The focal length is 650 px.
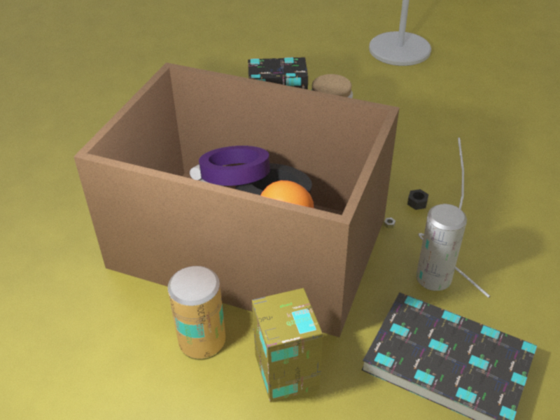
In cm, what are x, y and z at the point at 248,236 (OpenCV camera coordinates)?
(-4.1, 3.4, 84.4)

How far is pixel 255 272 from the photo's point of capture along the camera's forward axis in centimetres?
88.7

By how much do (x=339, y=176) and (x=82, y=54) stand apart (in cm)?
77.8

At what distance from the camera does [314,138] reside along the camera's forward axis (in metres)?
1.020

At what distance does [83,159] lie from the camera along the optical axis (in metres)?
0.864

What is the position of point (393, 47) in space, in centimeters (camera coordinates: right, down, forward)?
(26.0, -37.1, 148.8)

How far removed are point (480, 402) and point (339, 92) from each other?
1.833ft

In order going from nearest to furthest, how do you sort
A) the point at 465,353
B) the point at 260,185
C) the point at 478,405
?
the point at 478,405 < the point at 465,353 < the point at 260,185

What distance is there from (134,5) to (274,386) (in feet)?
3.965

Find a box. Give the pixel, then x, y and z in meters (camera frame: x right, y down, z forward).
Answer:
(287, 344), at (0.009, 0.158, 0.766)

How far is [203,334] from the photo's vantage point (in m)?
0.852

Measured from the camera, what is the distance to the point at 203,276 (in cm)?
83.9

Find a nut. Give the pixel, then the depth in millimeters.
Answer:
(418, 199), 1100 millimeters

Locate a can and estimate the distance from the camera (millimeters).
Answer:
(440, 246), 907 millimeters

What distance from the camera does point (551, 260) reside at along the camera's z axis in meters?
1.018

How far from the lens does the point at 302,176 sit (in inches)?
39.15

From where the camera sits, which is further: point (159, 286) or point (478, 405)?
point (159, 286)

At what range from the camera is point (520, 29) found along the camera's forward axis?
1.574 metres

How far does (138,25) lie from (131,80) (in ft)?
0.848

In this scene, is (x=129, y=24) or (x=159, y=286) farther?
(x=129, y=24)
